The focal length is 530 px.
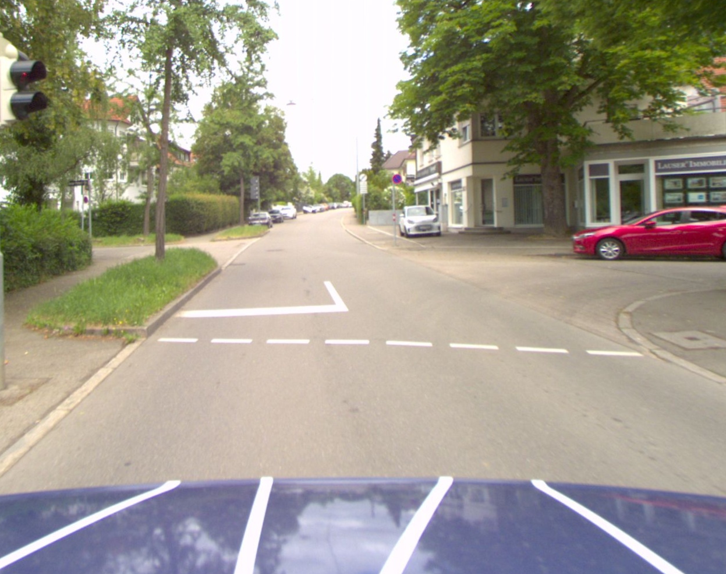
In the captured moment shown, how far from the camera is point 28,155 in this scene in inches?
643

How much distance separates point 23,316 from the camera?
878cm

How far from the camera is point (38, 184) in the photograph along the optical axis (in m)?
17.3

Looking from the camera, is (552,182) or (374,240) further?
(374,240)

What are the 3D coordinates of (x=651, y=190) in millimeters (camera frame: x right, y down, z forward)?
(10000, -3608, 20835)

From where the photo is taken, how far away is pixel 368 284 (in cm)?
1293

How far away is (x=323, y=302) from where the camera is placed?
10.4m

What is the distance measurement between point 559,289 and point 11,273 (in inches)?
477

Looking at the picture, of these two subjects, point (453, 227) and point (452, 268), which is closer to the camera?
point (452, 268)

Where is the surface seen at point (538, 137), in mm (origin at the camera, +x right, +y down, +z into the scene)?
(6085, -5446, 19942)

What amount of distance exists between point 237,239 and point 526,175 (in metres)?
15.2

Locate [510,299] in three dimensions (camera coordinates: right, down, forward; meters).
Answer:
(2.67, 0.18, 10.95)

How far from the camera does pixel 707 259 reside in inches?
599

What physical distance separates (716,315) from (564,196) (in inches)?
536

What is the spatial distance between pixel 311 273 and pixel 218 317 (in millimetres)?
6903

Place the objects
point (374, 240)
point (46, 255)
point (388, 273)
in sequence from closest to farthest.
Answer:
point (46, 255), point (388, 273), point (374, 240)

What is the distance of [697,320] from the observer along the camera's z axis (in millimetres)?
8756

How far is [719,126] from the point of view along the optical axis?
19316 millimetres

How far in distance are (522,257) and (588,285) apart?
6612 millimetres

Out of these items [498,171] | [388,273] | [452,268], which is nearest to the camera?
[388,273]

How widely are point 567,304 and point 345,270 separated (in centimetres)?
694

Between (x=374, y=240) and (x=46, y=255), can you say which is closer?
(x=46, y=255)

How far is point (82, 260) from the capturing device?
15.5m
